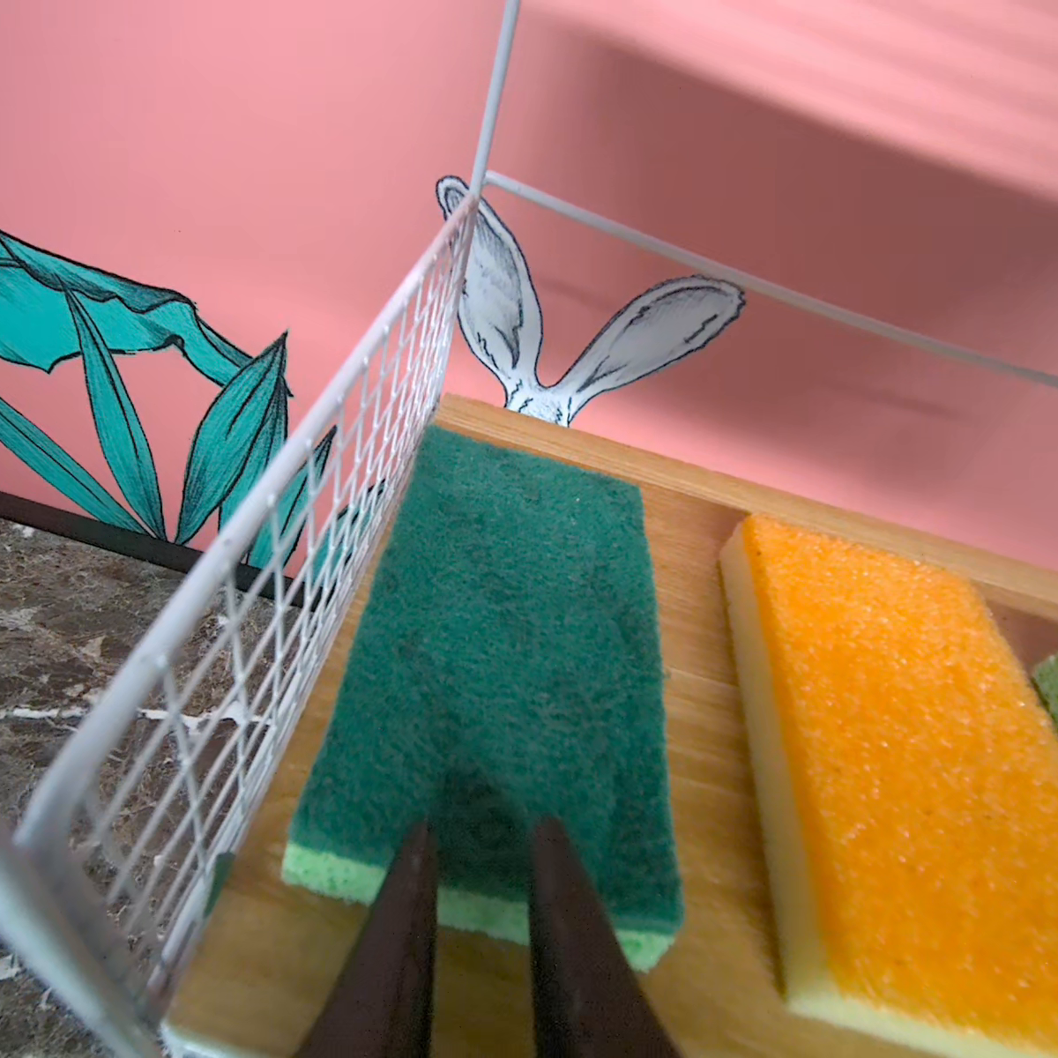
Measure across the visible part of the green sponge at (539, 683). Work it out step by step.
Real size ≈ 11.1 cm
Endpoints: (470, 929), (599, 475)
Size in pixels = √((599 - 470)² + (929 - 475)²) = 472 px
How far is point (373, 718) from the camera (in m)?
0.11
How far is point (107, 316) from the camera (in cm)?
37.1
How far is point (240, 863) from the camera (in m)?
0.11
